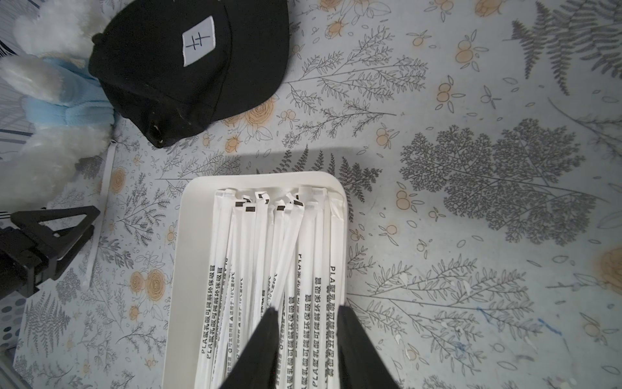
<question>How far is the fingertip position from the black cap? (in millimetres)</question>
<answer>303 mm</answer>
